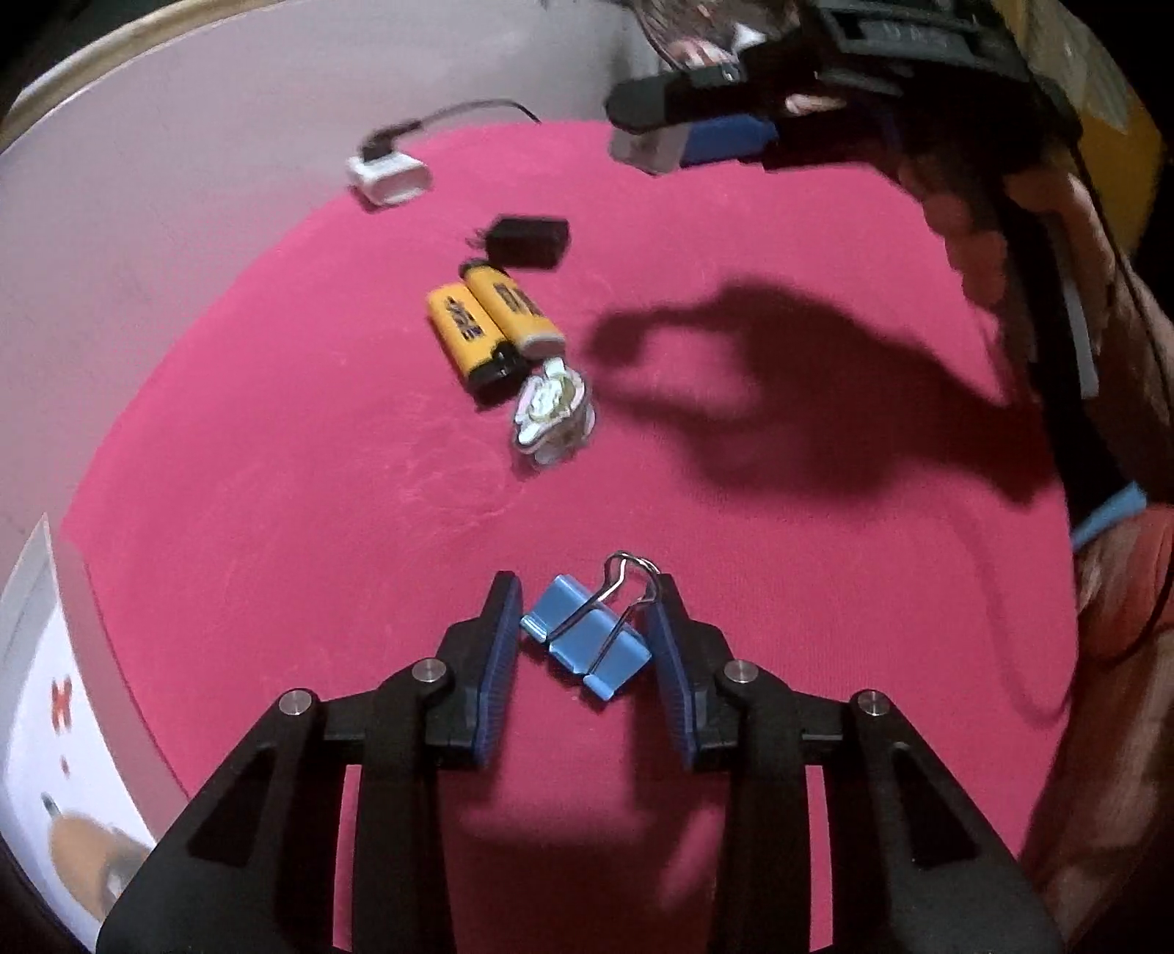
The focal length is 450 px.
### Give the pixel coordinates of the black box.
(x=529, y=241)

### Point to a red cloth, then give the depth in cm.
(x=734, y=514), 15.1 cm

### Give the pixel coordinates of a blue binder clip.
(x=588, y=643)

